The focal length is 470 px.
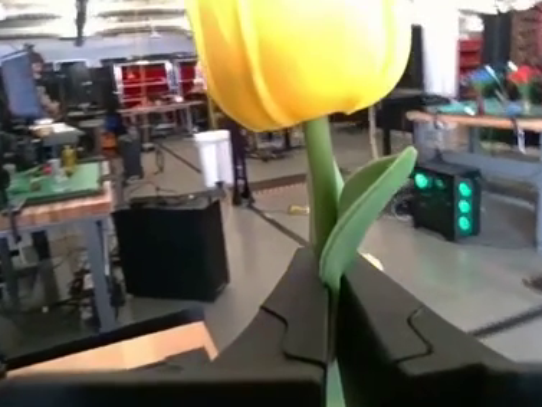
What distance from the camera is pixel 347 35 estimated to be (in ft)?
0.28

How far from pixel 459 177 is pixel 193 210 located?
1885 millimetres

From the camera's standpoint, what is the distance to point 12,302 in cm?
260.1

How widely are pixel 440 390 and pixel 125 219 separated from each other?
2859 mm

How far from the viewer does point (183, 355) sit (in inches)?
28.06

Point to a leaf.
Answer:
(370, 203)

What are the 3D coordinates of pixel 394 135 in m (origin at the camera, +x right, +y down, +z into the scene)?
(1.155, -0.632, 4.304)

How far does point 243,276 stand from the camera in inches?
123.37

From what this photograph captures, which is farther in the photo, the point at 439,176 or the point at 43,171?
the point at 439,176

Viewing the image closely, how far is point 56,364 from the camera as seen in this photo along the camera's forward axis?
2.466 ft

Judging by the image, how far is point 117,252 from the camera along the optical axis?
9.411ft

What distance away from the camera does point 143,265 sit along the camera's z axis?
282.7 cm

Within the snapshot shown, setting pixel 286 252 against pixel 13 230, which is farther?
pixel 286 252

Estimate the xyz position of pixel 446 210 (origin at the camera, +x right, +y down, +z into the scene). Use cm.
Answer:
(128.4, 5.1, 337.9)

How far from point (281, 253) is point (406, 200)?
1.15m

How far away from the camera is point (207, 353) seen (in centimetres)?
70.2

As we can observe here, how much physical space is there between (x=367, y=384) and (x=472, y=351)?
0.02m

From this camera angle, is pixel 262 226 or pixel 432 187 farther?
pixel 262 226
